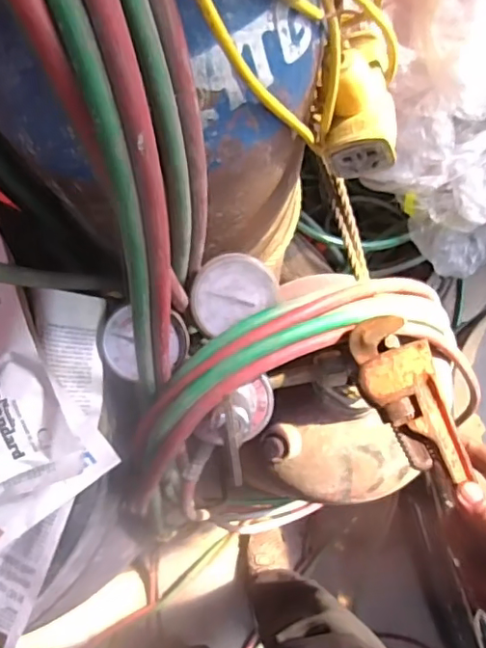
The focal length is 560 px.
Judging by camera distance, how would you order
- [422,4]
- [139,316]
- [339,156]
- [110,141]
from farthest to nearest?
[422,4] > [339,156] > [139,316] > [110,141]

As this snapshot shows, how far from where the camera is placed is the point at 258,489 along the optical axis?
0.873 meters

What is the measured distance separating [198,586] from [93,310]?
1.024m

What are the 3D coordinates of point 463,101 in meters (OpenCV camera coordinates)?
(0.370, -0.368, 0.988)

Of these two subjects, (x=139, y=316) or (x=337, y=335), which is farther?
(x=337, y=335)

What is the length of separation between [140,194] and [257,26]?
10.6 cm

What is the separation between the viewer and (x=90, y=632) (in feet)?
4.115

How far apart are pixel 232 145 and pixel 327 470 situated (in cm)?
33.1

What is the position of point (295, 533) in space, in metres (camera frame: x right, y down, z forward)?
(0.121, 0.493, 1.275)

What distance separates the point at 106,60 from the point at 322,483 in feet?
1.406

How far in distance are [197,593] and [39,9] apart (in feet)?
4.162

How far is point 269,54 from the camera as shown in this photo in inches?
12.20

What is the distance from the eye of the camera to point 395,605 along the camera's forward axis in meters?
1.252

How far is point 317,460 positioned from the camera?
0.535 m

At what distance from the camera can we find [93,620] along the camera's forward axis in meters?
1.261

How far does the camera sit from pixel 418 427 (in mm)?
396

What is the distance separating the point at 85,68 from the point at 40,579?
36.7cm

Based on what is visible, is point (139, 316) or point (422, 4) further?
point (422, 4)

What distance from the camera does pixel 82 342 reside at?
429mm

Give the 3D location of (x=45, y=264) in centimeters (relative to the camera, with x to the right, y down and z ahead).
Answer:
(-16.5, -4.7, 47.5)

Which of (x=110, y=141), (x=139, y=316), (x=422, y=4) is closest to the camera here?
(x=110, y=141)

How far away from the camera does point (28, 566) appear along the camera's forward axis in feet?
1.396

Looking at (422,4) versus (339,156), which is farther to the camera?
(422,4)
